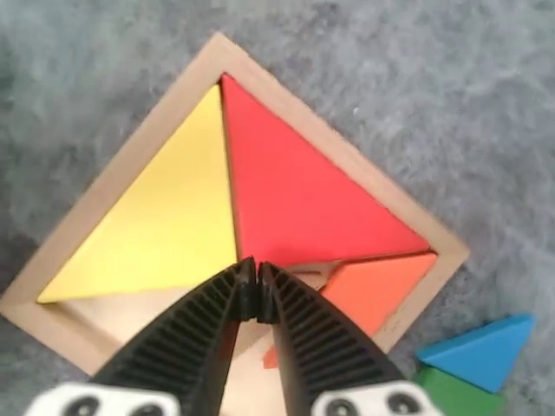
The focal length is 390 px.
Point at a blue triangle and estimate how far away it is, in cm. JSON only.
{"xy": [480, 355], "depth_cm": 15.4}
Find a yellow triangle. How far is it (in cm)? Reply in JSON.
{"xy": [166, 236], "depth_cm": 13.6}
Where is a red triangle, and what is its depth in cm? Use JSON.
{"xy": [303, 214], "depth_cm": 13.9}
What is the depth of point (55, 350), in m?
0.14
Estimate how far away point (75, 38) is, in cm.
13.8
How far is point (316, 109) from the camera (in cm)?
14.7
